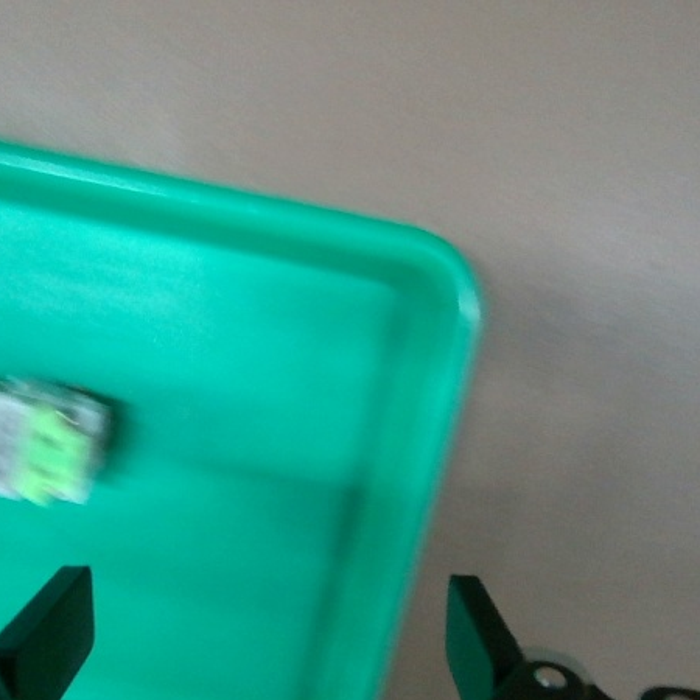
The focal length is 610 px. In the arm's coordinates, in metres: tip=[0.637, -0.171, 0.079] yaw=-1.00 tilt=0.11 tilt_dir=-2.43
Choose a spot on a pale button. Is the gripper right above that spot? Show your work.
Pale button: pixel (14, 437)
Where the gripper would land: (279, 493)
Error right in the picture ~ -0.089 m
Error up in the picture ~ 0.035 m
Picture right, in the arm's axes = (cos(yaw), sin(yaw)) = (cos(-1.00), sin(-1.00)) = (0.540, -0.841)
Picture up, in the arm's axes = (-sin(yaw), cos(yaw)) = (0.841, 0.540)
Move = error right * picture right + error up * picture up = -0.089 * (0.540, -0.841) + 0.035 * (0.841, 0.540) = (-0.019, 0.094) m
Target = tip + move = (0.637, -0.171) + (-0.019, 0.094) = (0.618, -0.077) m
Distance to move = sqrt((-0.019)**2 + 0.094**2) = 0.096 m
Lined up (within 0.02 m)? 0.096 >= 0.02, so no
